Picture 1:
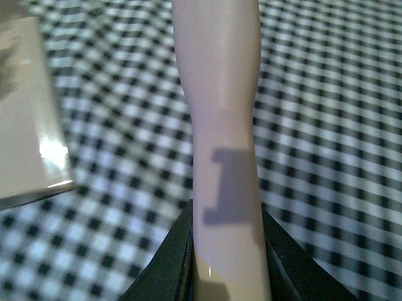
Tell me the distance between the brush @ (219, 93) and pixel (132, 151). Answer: Around 14.8 centimeters.
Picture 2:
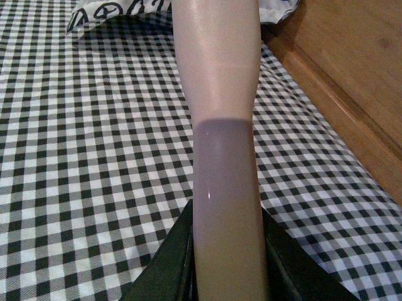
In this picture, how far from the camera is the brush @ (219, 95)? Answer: Around 9.2 centimeters.
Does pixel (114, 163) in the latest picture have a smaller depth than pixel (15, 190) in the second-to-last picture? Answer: No.
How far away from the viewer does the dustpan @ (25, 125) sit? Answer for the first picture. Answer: Around 22.3 centimeters.
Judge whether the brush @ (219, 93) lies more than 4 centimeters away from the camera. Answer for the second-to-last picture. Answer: Yes.
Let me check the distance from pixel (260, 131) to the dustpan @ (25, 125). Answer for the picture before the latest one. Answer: Around 21.3 centimeters.
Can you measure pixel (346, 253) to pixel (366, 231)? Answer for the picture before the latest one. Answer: Around 2.6 centimeters.
